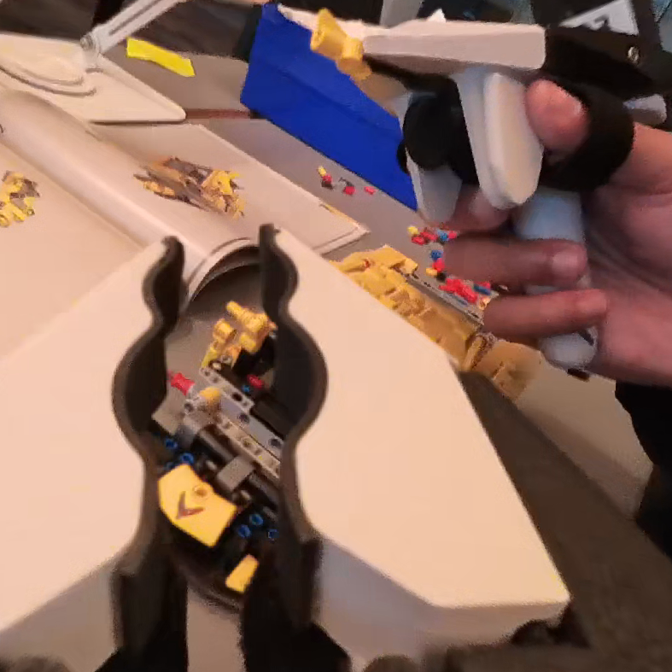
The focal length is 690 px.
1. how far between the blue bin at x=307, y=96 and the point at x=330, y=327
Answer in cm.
The distance is about 63.2 cm.
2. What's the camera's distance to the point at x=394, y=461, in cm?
It's 8.4 cm away.
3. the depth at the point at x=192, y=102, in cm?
That's 66.2 cm.
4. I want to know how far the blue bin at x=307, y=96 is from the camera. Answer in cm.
About 68.8 cm from the camera.
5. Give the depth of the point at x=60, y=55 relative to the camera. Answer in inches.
23.0 in, roughly.
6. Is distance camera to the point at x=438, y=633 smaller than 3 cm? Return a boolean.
false
